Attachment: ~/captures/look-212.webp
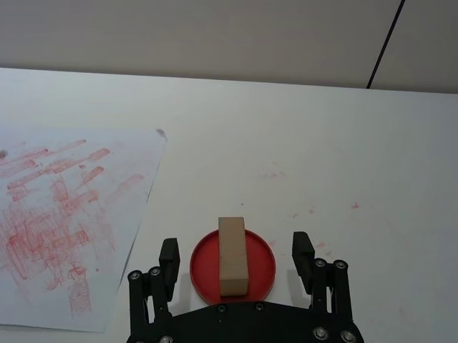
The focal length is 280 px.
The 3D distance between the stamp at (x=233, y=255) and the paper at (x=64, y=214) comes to 162 millimeters.
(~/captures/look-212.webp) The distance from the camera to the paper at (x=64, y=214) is 251 millimeters.
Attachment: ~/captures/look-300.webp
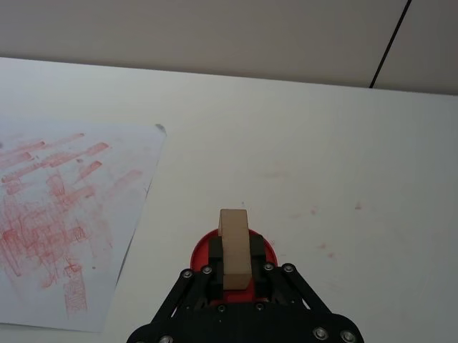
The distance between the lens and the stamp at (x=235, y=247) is 162 millimeters.
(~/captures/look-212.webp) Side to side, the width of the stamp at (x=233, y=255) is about 19 millimeters.
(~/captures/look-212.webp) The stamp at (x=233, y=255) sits 194 millimeters from the camera.
